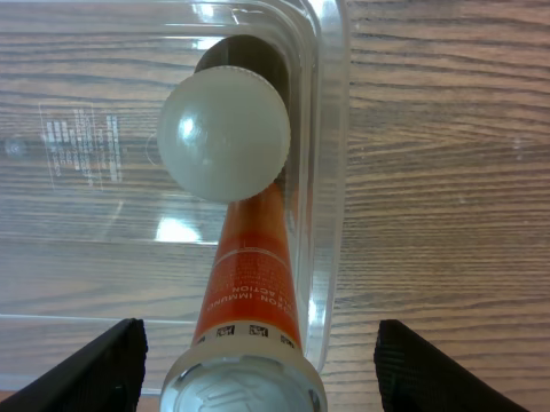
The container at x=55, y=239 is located 18 centimeters from the end effector's fingertips.
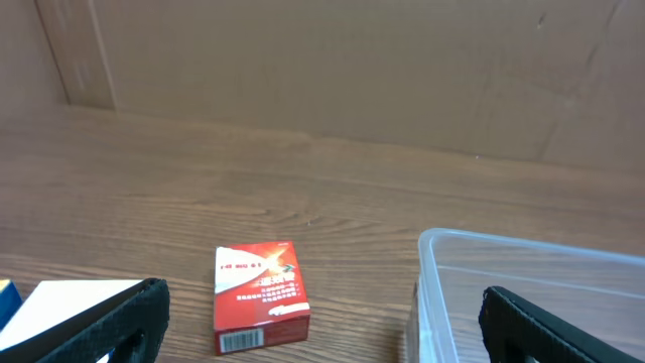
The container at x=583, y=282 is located 25 centimeters from the end effector's fingertips.
